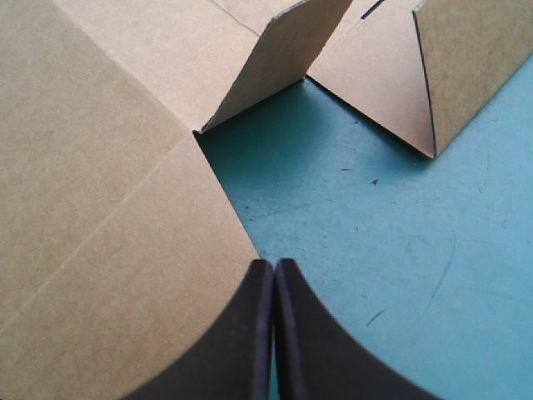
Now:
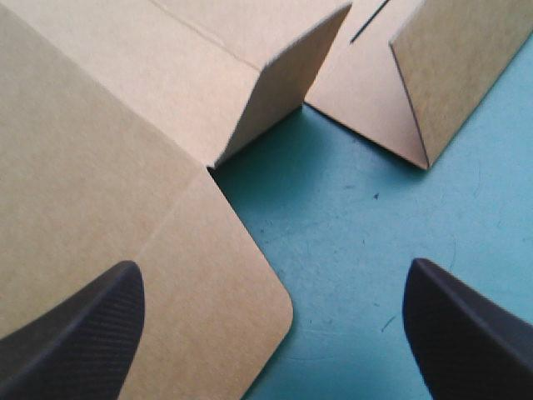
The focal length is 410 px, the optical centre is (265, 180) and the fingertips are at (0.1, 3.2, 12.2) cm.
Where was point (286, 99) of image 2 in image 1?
[288, 68]
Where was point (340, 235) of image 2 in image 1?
[331, 219]
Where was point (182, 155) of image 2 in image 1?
[167, 116]
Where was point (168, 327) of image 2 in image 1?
[131, 301]
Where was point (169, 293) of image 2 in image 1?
[136, 264]
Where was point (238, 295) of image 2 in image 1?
[214, 273]
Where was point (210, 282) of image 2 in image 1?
[183, 257]
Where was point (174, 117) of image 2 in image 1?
[161, 74]
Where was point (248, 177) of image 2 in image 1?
[238, 149]
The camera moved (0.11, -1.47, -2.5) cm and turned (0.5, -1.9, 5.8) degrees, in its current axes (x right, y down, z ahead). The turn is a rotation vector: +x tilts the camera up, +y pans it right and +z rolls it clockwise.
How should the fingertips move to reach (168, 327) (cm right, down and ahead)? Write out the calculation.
In image 1: (131, 301)
Lens distortion: small
With the camera's turn undone = (131, 301) rotated by (-0.5, 1.9, -5.8) degrees = (158, 316)
Disparity in y = 316 - 327 = -11 px
Pixels from centre = 316 - 180 = 136 px
Depth = (focal length * move down - pixels from centre * move ahead) / disparity = (410 * (-1.47) - 136 * (-2.5)) / (-11) = (-602.7 - (-340)) / (-11) = -262.7 / (-11) = 23.9 cm
Right of the camera = (x - centre x) * depth / focal length = (168 - 265) * 23.9 / 410 = -5.7 cm
Down from the camera = (y - centre y) * depth / focal length = (327 - 180) * 23.9 / 410 = 8.6 cm
Offset = (right, down, depth) - fingertips = (-5.7, 8.6, 23.9) - (0.1, 3.2, 12.2) = (-5.8, 5.4, 11.7) cm
Is that point where the fingertips would close? no
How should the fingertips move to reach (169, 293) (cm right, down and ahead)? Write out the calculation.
In image 1: (136, 264)
Lens distortion: small
With the camera's turn undone = (136, 264) rotated by (-0.5, 1.9, -5.8) degrees = (160, 279)
Disparity in y = 279 - 293 = -14 px
Pixels from centre = 279 - 180 = 99 px
Depth = (focal length * move down - pixels from centre * move ahead) / disparity = (410 * (-1.47) - 99 * (-2.5)) / (-14) = (-602.7 - (-247.5)) / (-14) = -355.2 / (-14) = 25.4 cm
Right of the camera = (x - centre x) * depth / focal length = (169 - 265) * 25.4 / 410 = -5.9 cm
Down from the camera = (y - centre y) * depth / focal length = (293 - 180) * 25.4 / 410 = 7.0 cm
Offset = (right, down, depth) - fingertips = (-5.9, 7.0, 25.4) - (0.1, 3.2, 12.2) = (-6.0, 3.8, 13.2) cm
Is that point where the fingertips would close? no
